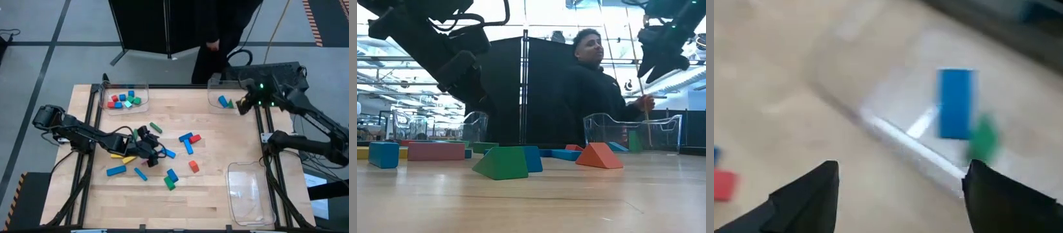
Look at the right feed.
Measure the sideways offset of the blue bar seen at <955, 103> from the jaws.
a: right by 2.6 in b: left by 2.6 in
a
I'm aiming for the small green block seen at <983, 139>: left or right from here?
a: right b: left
a
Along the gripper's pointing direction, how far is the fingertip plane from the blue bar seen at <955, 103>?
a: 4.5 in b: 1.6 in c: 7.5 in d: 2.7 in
c
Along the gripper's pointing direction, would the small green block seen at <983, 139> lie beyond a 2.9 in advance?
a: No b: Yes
b
